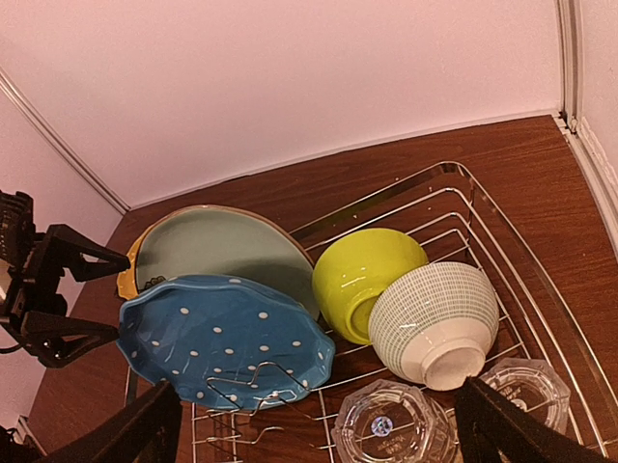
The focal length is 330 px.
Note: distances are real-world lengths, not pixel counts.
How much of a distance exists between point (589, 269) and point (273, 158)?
58.4 cm

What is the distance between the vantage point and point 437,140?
1.595 feet

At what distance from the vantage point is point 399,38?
421 millimetres

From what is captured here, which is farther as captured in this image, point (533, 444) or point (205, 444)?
point (205, 444)

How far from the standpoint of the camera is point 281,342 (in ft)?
0.879

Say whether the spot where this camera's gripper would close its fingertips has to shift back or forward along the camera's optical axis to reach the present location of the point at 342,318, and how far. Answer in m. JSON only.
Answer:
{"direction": "forward", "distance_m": 0.168}

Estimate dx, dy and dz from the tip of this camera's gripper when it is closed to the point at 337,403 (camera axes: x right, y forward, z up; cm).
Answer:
(2.2, 20.8, -12.3)

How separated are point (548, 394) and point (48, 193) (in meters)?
1.104

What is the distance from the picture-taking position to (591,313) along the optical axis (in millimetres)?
231

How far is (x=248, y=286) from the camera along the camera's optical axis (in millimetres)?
223

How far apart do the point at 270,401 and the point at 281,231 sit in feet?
0.587

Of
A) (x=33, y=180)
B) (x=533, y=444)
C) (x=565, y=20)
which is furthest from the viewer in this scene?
(x=33, y=180)

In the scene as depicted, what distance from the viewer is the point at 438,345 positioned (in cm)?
20.2

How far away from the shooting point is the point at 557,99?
41.0 centimetres

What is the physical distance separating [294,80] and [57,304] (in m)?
0.477

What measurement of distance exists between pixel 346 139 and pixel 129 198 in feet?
2.293

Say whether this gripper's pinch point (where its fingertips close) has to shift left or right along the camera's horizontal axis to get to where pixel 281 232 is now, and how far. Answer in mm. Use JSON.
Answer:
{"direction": "left", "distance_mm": 29}

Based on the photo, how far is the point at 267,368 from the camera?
28.7cm

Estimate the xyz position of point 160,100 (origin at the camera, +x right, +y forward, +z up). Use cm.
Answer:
(-32.1, 60.0, 27.0)

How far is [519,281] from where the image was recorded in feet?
0.946

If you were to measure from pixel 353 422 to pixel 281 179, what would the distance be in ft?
1.582

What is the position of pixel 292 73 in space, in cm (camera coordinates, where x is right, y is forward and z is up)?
(-3.6, 50.8, 26.2)

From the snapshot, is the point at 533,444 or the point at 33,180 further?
the point at 33,180

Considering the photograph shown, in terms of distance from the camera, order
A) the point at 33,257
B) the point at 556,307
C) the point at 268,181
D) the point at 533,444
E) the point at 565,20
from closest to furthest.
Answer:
the point at 533,444, the point at 33,257, the point at 556,307, the point at 565,20, the point at 268,181

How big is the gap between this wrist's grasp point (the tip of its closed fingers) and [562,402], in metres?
0.152

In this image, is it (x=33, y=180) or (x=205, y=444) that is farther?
(x=33, y=180)

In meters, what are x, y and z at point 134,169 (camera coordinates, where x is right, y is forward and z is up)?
(-0.485, 0.787, 0.163)
